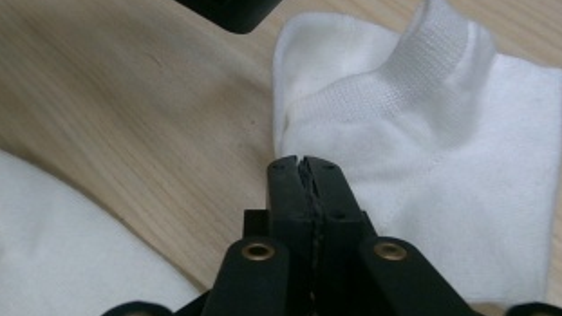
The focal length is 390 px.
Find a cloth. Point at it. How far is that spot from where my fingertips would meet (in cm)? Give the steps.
Where the fingertips would meet: pixel (296, 187), depth ≈ 11.2 cm
Cloth: pixel (432, 114), depth ≈ 9.8 cm
Ahead = object depth − fingertip depth = 9.8 − 11.2 = -1.4 cm
Right of the fingertips ≈ 3.3 cm
Down from the fingertips ≈ -1.9 cm
Total distance = √(ahead² + right² + down²) = √((-1.4)² + 3.3² + (-1.9)²) = 4.1 cm
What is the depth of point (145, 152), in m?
0.13
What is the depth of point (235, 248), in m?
0.07
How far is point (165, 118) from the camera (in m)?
0.14
